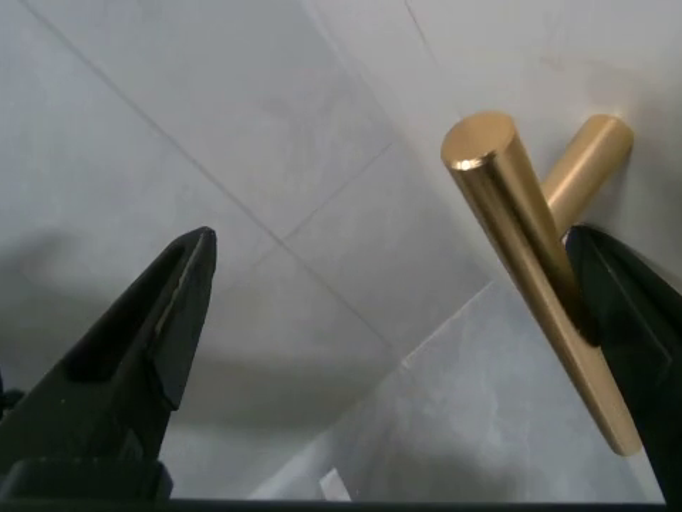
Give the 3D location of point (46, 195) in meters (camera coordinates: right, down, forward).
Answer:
(-0.329, -0.068, 0.529)

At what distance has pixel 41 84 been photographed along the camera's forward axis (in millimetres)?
469

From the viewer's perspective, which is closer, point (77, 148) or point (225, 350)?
point (77, 148)

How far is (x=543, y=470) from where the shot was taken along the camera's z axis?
0.66m

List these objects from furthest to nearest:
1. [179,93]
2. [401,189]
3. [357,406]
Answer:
[357,406] > [401,189] > [179,93]

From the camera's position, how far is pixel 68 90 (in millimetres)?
478

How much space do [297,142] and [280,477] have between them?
0.66 m

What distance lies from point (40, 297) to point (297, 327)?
35.5cm

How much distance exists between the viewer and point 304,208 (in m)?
0.64

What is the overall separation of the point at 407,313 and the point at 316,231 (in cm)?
26.4

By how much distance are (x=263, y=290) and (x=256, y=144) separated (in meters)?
0.23

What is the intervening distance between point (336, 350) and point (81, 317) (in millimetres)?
395

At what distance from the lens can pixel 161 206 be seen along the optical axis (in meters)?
0.58

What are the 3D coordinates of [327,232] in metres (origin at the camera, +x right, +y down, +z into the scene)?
(-0.019, -0.034, 0.677)

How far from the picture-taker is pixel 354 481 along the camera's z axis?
0.81m

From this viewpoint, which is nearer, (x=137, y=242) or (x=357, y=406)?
(x=137, y=242)

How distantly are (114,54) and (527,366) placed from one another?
0.72 metres

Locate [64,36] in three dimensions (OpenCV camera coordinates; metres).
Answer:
(-0.264, -0.210, 0.452)

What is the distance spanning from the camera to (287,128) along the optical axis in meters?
0.57

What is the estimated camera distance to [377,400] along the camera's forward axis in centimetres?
88.0

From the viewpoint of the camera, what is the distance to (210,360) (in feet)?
2.43

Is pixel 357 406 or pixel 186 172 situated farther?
pixel 357 406

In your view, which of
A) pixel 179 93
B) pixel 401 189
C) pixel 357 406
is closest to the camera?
pixel 179 93
